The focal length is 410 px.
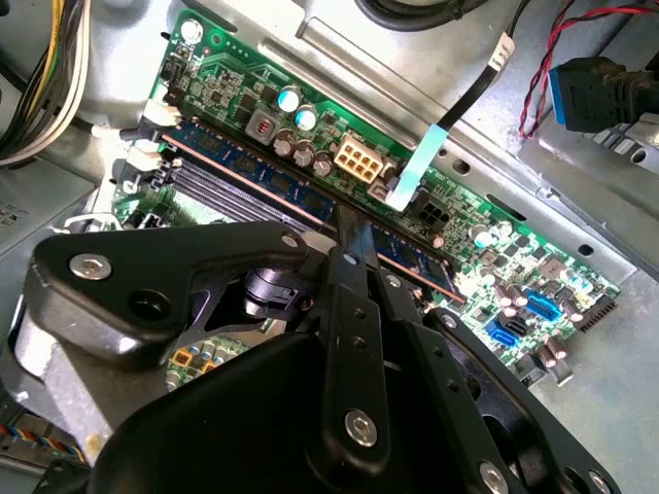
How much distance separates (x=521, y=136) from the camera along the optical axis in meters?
0.171

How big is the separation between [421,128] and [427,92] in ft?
0.051

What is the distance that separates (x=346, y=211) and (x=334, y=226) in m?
0.017

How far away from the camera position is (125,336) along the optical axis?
2.50 inches

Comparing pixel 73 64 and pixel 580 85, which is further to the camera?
pixel 73 64

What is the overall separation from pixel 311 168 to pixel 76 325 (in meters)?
0.121

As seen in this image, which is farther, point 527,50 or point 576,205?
point 527,50

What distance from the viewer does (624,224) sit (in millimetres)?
119

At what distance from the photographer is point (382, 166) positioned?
6.55 inches

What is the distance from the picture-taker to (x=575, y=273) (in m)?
0.204

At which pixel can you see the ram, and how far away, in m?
(246, 164), 0.166 m

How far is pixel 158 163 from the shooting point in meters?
0.166

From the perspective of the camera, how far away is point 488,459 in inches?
2.61

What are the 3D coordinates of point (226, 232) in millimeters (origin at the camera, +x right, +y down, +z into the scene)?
(-25, -4, 101)

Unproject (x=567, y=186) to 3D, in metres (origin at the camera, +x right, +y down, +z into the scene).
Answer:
(0.088, -0.022, 0.148)

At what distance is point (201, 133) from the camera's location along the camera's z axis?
161 millimetres

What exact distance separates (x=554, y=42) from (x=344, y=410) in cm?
17.0

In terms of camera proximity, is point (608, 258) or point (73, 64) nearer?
point (73, 64)
